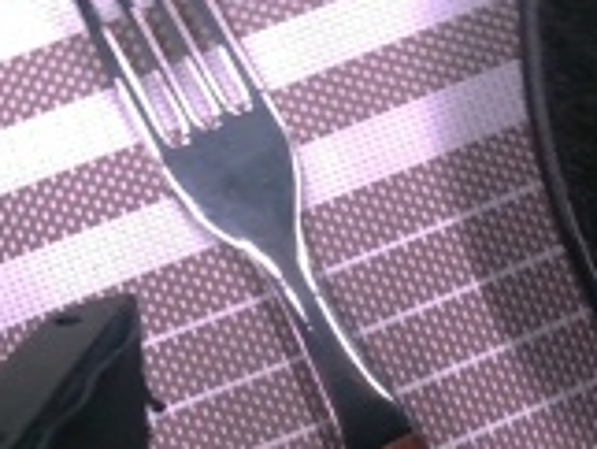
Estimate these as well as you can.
Need depth of the fork @ [294, 272] from the camera. Round it. Answer in a sentence.
I'd say 15 centimeters.

depth of the spot at pixel [64, 179]
Round it. Tell me briefly.
Looks like 15 centimeters.

How far off is the spot at pixel [202, 198] from the fork @ [294, 272]? Round it. Answer in a sentence.
They're about 2 centimeters apart.

Of the spot at pixel [513, 124] and the spot at pixel [135, 413], which one is farther from the camera? Answer in a sentence.
It's the spot at pixel [513, 124].

please estimate depth for the spot at pixel [480, 187]
Round it. Tell me briefly.
15 centimeters, roughly.

What distance separates the spot at pixel [135, 413] from the spot at pixel [64, 179]? Round it. Tell me briefly.
Just about 7 centimeters.

